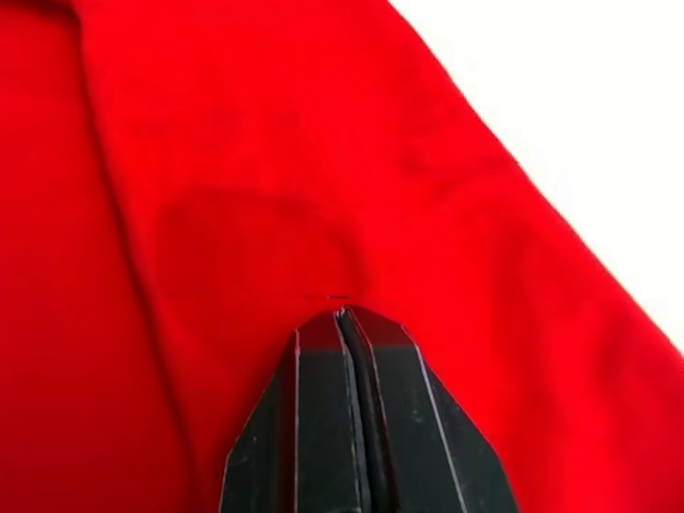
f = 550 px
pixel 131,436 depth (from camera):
81 mm
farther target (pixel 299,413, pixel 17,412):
pixel 17,412
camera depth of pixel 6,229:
101 mm
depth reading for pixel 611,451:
90 mm
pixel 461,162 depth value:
125 mm
